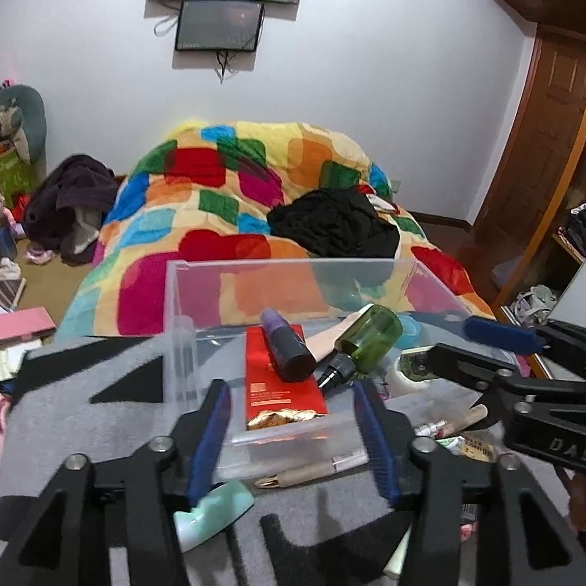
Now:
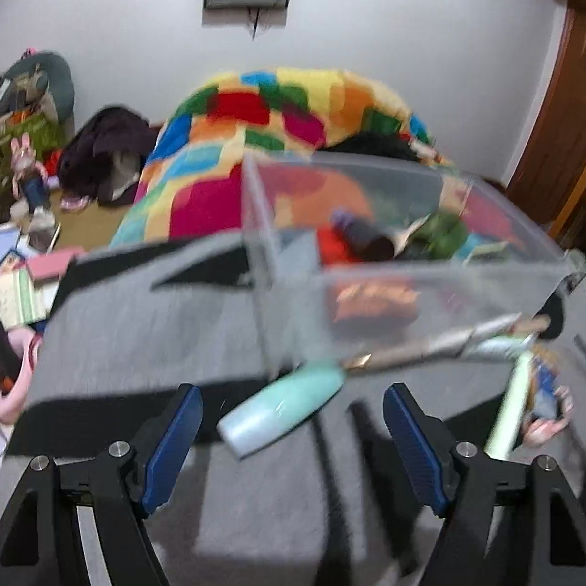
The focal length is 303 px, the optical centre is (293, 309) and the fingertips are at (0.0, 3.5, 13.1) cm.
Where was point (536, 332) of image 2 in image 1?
[469, 425]
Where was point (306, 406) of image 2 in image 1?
[218, 524]
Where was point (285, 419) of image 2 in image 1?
[198, 534]
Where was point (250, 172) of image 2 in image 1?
[170, 279]
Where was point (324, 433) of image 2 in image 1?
[236, 543]
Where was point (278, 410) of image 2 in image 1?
[192, 526]
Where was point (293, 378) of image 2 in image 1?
[206, 499]
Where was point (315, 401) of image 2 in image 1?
[226, 519]
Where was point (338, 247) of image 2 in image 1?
[264, 355]
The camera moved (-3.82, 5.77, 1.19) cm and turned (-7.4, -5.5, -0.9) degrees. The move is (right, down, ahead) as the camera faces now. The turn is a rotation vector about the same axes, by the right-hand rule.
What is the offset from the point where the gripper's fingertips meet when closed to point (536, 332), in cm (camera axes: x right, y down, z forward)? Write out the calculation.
In image 1: (469, 425)
Lens distortion: too large to triangulate
Depth by eye ≈ 21.0 cm
Right of the camera ≈ 22.2 cm
Down from the camera ≈ 2.0 cm
From the fingertips = (right, down, depth) − fingertips = (22.2, 2.0, 21.0) − (0.0, 3.5, 13.1) = (22.2, -1.5, 7.9) cm
Would the fingertips close on that exact spot? no
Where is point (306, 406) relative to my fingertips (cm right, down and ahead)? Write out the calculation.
In image 1: (218, 524)
Lens distortion: too large to triangulate
Depth by eye ≈ 15.0 cm
Right of the camera ≈ 0.7 cm
Down from the camera ≈ 5.0 cm
From the fingertips = (right, down, depth) − fingertips = (0.7, 5.0, 15.0) − (0.0, 3.5, 13.1) = (0.7, 1.5, 1.9) cm
Would the fingertips close on that exact spot? no
